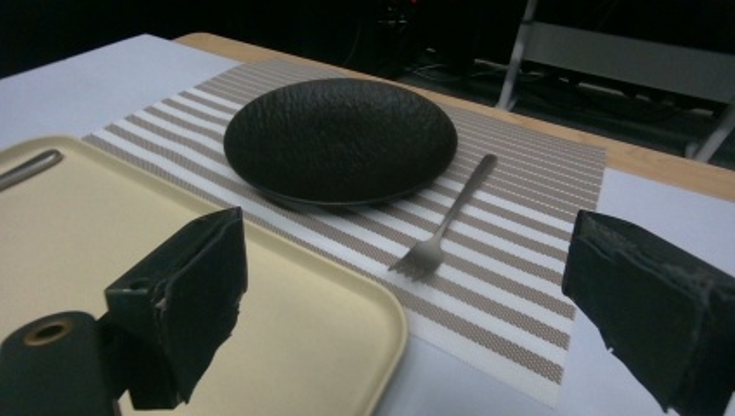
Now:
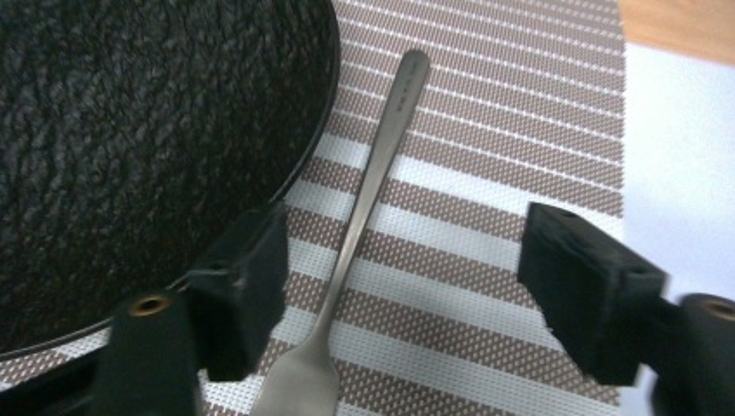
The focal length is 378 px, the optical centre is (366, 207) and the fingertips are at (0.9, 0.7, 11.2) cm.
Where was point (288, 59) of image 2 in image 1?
[434, 146]
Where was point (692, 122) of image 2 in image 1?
[638, 202]
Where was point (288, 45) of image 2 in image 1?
[434, 142]
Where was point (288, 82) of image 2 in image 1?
[432, 152]
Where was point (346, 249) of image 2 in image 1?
[450, 216]
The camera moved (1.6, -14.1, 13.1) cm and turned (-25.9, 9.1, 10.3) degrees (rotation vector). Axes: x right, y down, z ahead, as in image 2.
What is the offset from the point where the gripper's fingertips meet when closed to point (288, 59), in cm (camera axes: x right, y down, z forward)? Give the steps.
In image 1: (434, 146)
Lens distortion: small
Without the rotation = (434, 146) rotated by (25.9, -9.1, -10.3) degrees = (348, -64)
Parallax in y = -64 − 59 = -123 px
Pixels from centre = -64 − 207 = -271 px
Depth = (focal length × move down − pixels from centre × move ahead) / parallax = (378 × (-14.1) − (-271) × 13.1) / (-123) = (-5329.8 − (-3550.1)) / (-123) = -1779.7 / (-123) = 14.5 cm
Right of the camera = (x − centre x) × depth / focal length = (288 − 366) × 14.5 / 378 = -3.0 cm
Down from the camera = (y − centre y) × depth / focal length = (59 − 207) × 14.5 / 378 = -5.7 cm
From the fingertips = (right, down, depth) − fingertips = (-3.0, -5.7, 14.5) − (0.9, 0.7, 11.2) = (-3.9, -6.4, 3.3) cm
Would the fingertips close on that exact spot? no
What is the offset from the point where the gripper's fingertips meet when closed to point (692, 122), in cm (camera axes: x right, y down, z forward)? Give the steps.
In image 1: (638, 202)
Lens distortion: small
Without the rotation = (638, 202) rotated by (25.9, -9.1, -10.3) degrees = (565, -21)
Parallax in y = -21 − 122 = -143 px
Pixels from centre = -21 − 207 = -228 px
Depth = (focal length × move down − pixels from centre × move ahead) / parallax = (378 × (-14.1) − (-228) × 13.1) / (-143) = (-5329.8 − (-2986.8)) / (-143) = -2343 / (-143) = 16.4 cm
Right of the camera ≈ 14.3 cm
Down from the camera ≈ -3.7 cm
From the fingertips = (right, down, depth) − fingertips = (14.3, -3.7, 16.4) − (0.9, 0.7, 11.2) = (13.4, -4.4, 5.2) cm
Would the fingertips close on that exact spot? no
